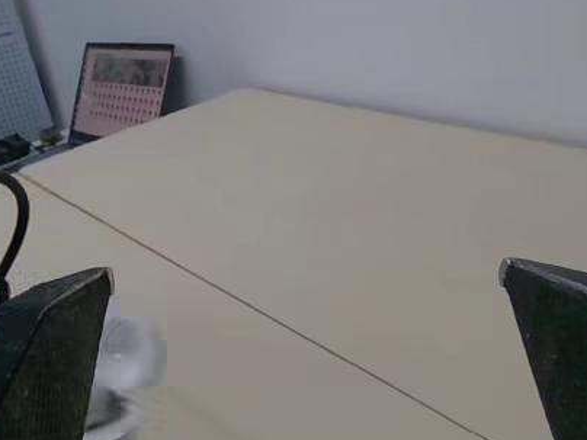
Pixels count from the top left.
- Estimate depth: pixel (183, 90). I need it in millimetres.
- 1008 mm.
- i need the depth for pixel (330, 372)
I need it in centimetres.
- 34 cm.
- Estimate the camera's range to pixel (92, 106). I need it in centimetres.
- 105 cm.
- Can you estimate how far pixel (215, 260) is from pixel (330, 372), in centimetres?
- 16 cm.
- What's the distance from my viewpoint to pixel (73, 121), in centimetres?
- 109 cm.
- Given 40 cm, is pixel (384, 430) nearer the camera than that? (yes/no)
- Yes.
